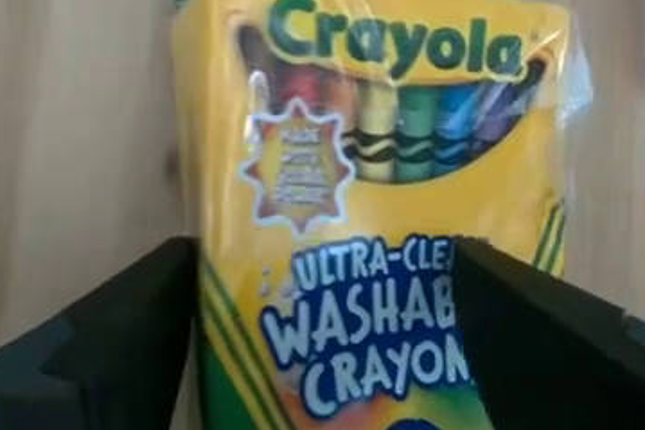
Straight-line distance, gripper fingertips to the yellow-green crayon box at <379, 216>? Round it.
2 cm
